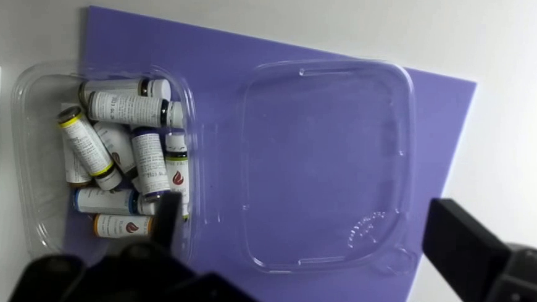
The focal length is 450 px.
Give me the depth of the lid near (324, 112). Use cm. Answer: approximately 37.8 centimeters
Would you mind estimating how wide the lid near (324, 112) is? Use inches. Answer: approximately 5.6 inches
